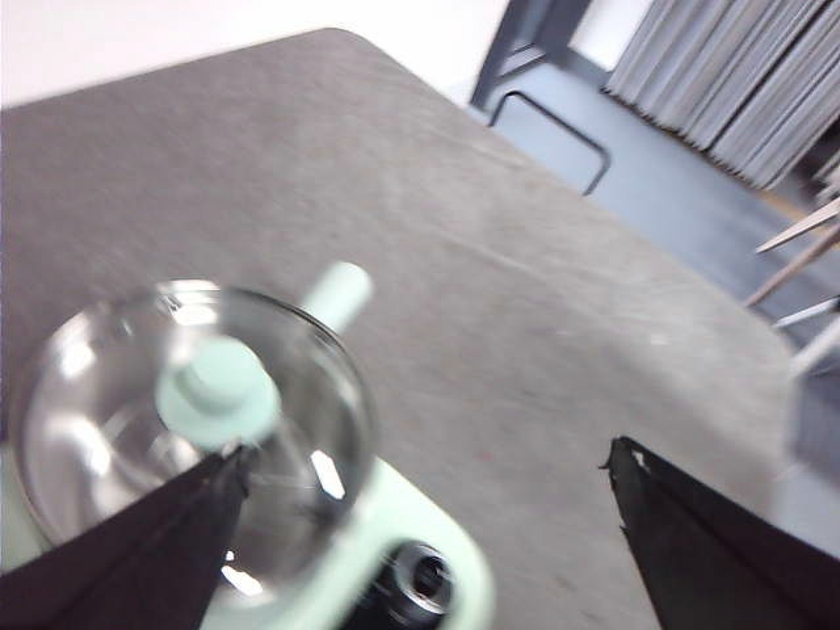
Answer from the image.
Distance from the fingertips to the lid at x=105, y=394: 0.216 metres.
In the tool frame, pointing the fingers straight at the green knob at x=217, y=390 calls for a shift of 0.089 metres left and 0.045 metres down.
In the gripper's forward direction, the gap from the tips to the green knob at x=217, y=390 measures 0.117 metres.
